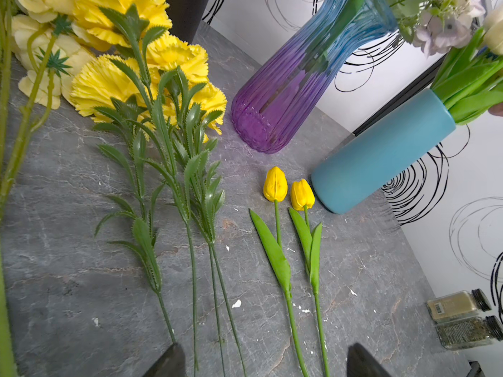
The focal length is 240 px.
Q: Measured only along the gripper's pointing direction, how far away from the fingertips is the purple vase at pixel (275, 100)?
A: About 11.7 in along the axis.
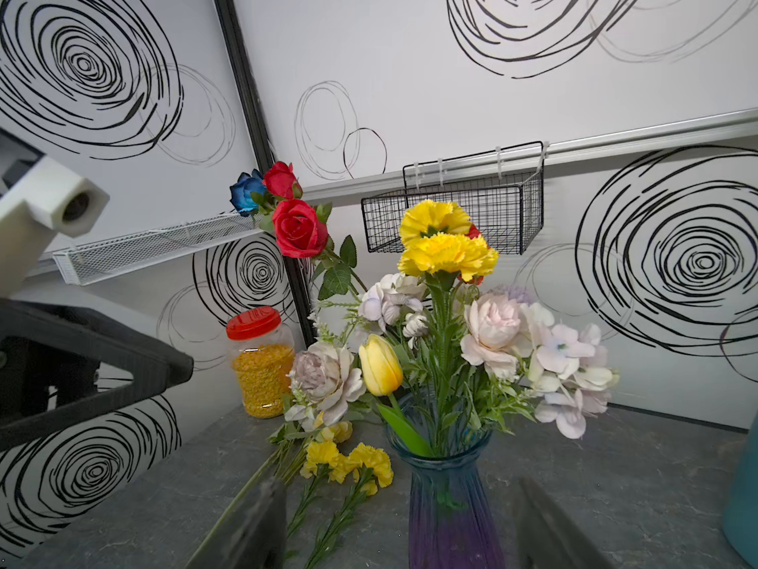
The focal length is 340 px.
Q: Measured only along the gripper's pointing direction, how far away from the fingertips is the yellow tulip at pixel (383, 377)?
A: About 6.0 in along the axis.
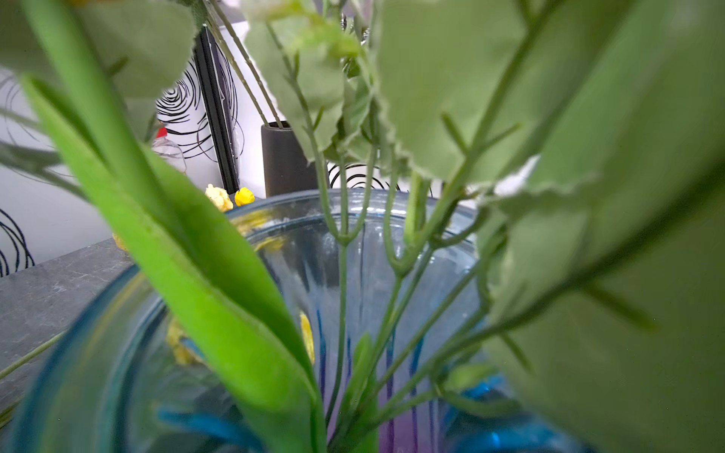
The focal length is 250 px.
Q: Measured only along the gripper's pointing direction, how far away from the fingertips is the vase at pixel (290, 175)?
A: About 9.1 in along the axis.
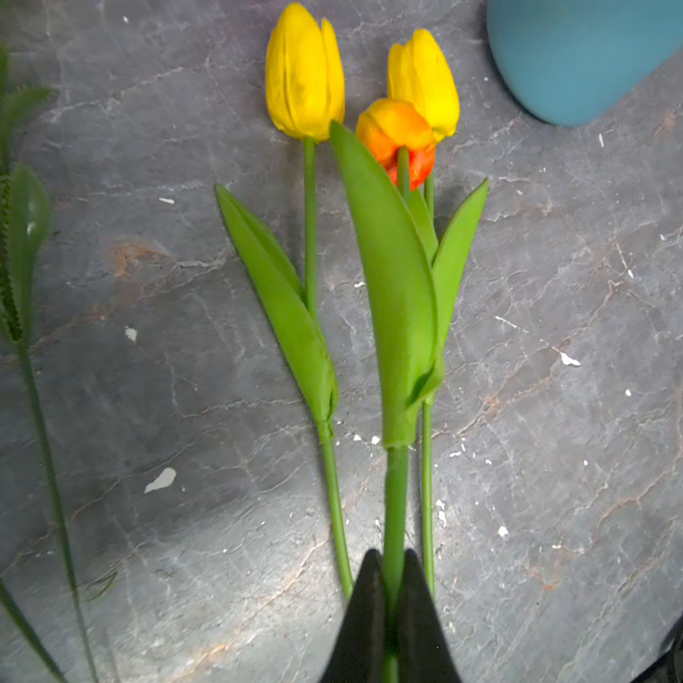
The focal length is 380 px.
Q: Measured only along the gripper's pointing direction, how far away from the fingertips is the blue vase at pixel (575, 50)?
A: About 7.0 in along the axis.
